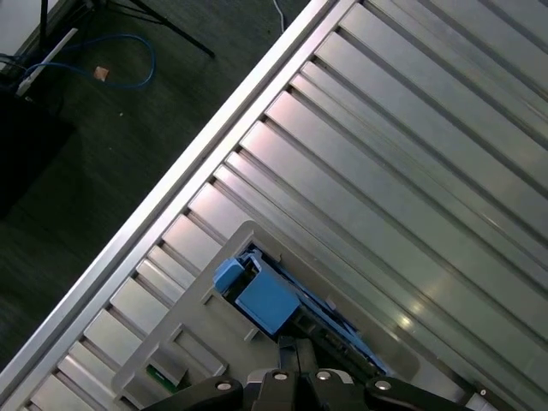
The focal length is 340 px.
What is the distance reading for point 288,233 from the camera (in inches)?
13.02

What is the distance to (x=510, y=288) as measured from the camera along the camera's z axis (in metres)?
0.33

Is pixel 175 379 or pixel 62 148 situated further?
pixel 62 148

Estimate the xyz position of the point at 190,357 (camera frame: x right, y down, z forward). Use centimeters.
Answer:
(-7.6, 13.5, 30.7)

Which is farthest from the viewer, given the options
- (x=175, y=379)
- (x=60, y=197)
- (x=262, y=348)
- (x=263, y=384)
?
(x=60, y=197)

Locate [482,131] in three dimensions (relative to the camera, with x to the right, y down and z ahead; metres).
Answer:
(0.208, -0.078, 0.334)

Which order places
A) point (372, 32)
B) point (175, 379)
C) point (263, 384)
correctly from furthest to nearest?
point (372, 32), point (175, 379), point (263, 384)

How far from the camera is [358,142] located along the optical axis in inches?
13.23

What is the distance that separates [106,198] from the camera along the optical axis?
1.15 m

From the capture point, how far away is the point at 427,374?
1.063ft

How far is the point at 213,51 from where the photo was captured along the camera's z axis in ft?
3.88

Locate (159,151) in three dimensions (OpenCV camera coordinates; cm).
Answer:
(-39.3, -20.1, 115.9)

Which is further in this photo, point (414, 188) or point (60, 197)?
point (60, 197)

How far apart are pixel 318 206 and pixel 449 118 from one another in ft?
0.52

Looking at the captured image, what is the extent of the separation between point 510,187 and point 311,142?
203mm

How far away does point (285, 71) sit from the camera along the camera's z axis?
0.34 m

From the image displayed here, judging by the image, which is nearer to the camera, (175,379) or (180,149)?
(175,379)

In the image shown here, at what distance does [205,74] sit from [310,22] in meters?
0.93

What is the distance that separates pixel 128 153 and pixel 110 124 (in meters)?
0.12

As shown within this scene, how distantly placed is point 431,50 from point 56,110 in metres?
1.24

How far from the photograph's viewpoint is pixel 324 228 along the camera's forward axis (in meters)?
0.33

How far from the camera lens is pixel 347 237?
33.1 cm

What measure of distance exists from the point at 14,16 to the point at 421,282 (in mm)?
1348
